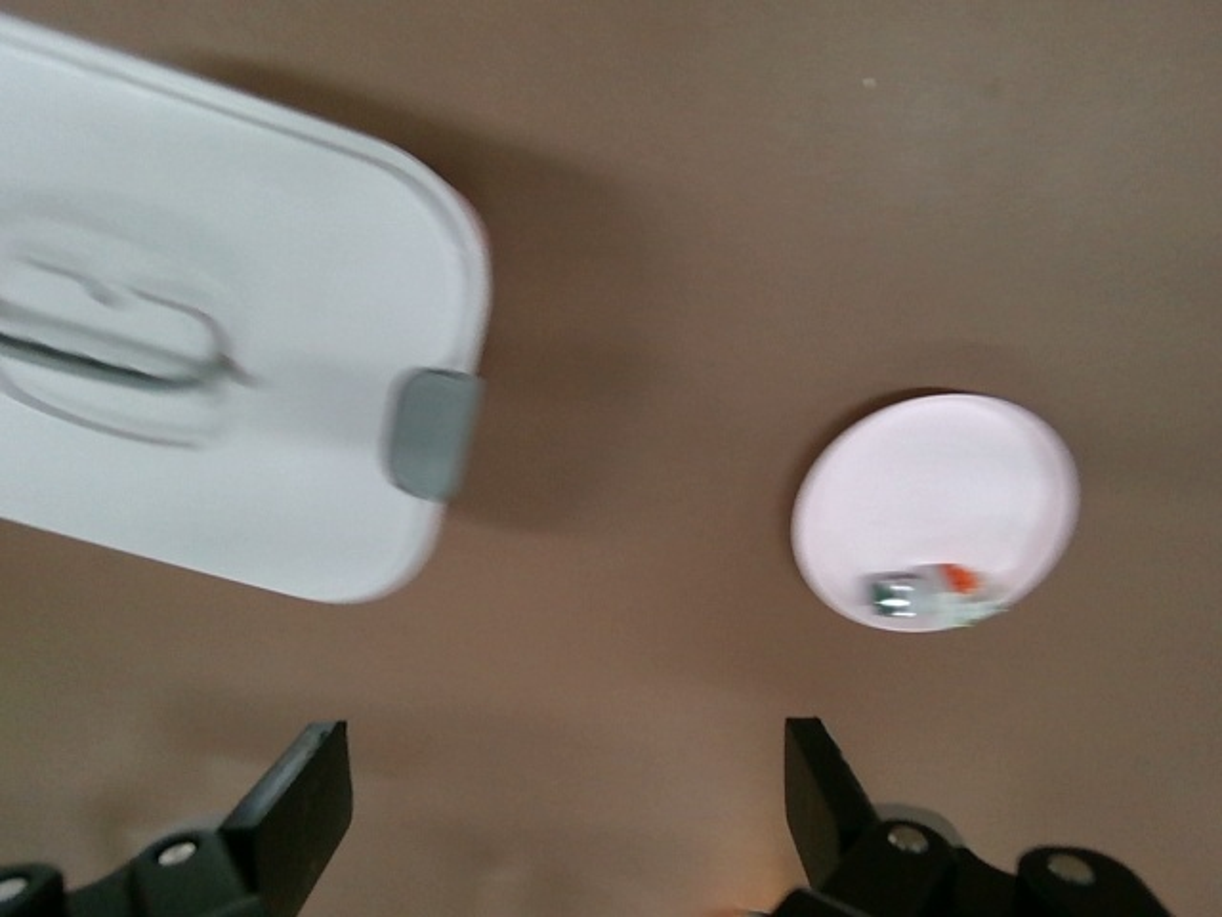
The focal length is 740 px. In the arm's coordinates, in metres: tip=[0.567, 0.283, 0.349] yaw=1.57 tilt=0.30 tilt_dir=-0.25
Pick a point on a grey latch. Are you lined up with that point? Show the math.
Grey latch: pixel (432, 432)
Where the gripper would land: (632, 342)
Gap right in the picture ~ -0.086 m
Gap up in the picture ~ -0.002 m
Picture right, in the arm's axes = (cos(yaw), sin(yaw)) = (cos(1.57), sin(1.57)) = (0.001, 1.000)
Picture up, in the arm's axes = (-sin(yaw), cos(yaw)) = (-1.000, 0.001)
Move = gap right * picture right + gap up * picture up = -0.086 * (0.001, 1.000) + (-0.002) * (-1.000, 0.001) = (0.002, -0.086) m
Goal = tip + move = (0.567, 0.283) + (0.002, -0.086) = (0.569, 0.197) m
Distance to move = sqrt(0.002**2 + (-0.086)**2) = 0.086 m
Lined up (within 0.02 m)? 0.086 >= 0.02, so no
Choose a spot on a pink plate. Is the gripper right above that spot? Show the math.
Pink plate: pixel (936, 501)
Where the gripper would land: (632, 342)
Gap right in the picture ~ 0.213 m
Gap up in the picture ~ -0.111 m
Picture right, in the arm's axes = (cos(yaw), sin(yaw)) = (cos(1.57), sin(1.57)) = (0.001, 1.000)
Picture up, in the arm's axes = (-sin(yaw), cos(yaw)) = (-1.000, 0.001)
Move = gap right * picture right + gap up * picture up = 0.213 * (0.001, 1.000) + (-0.111) * (-1.000, 0.001) = (0.111, 0.213) m
Goal = tip + move = (0.567, 0.283) + (0.111, 0.213) = (0.678, 0.496) m
Distance to move = sqrt(0.111**2 + 0.213**2) = 0.240 m
Lined up (within 0.02 m)? 0.240 >= 0.02, so no
